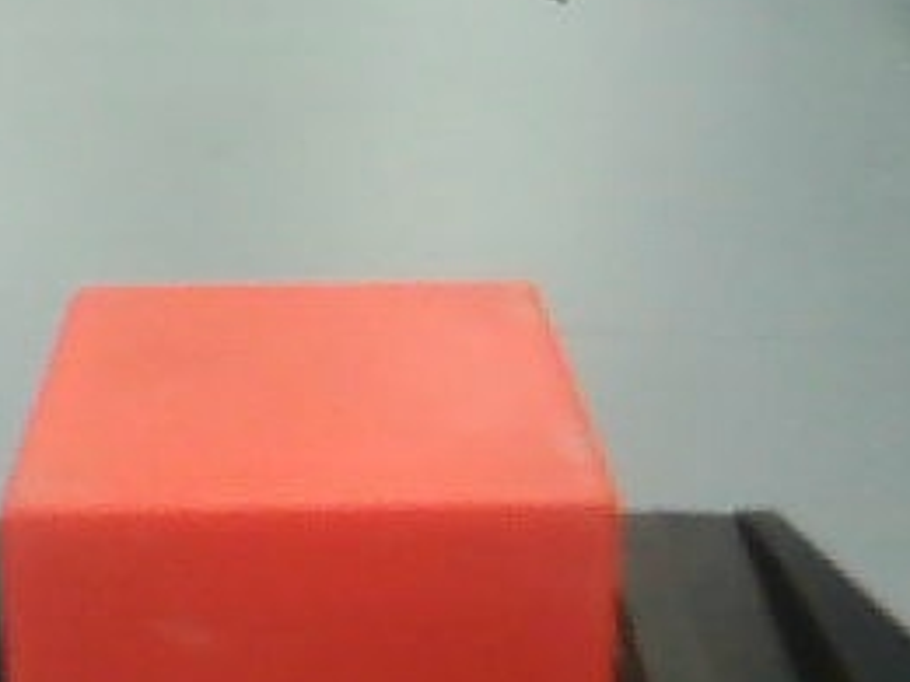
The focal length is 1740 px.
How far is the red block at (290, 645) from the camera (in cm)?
9.7
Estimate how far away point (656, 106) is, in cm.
203.0
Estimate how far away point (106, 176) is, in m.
1.912
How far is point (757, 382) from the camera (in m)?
1.612
